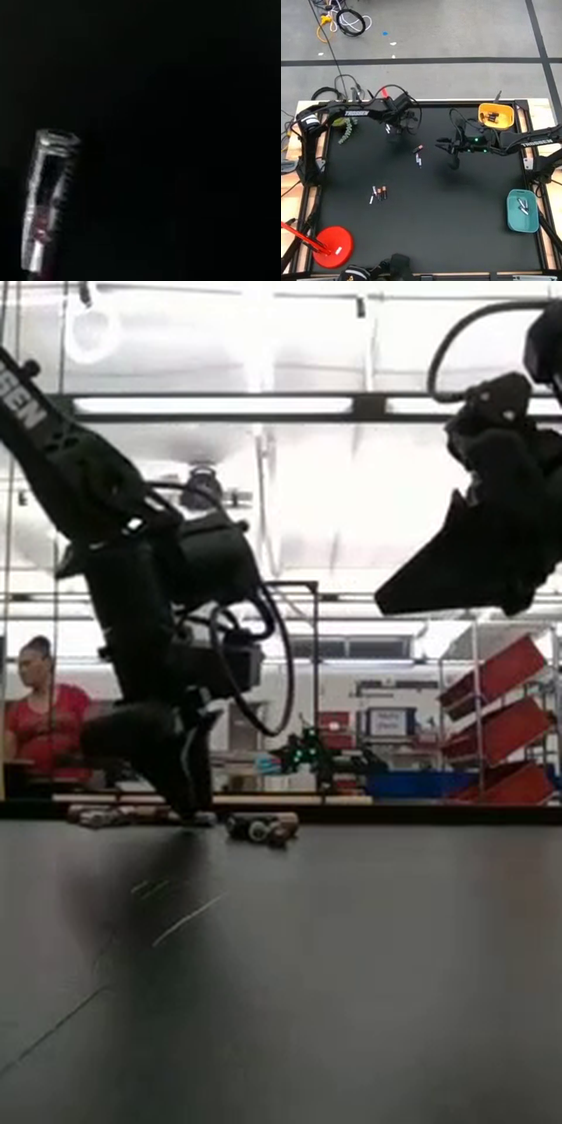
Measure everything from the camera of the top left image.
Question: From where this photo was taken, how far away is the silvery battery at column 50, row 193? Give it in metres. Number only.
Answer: 0.117

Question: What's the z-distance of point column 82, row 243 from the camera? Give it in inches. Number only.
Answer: 4.8

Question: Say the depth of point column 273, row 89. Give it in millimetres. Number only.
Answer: 110

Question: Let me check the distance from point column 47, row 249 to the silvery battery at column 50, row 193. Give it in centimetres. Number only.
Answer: 1.3

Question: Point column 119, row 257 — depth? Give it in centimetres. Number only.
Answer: 12.1

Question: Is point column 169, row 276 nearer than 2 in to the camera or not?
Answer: no

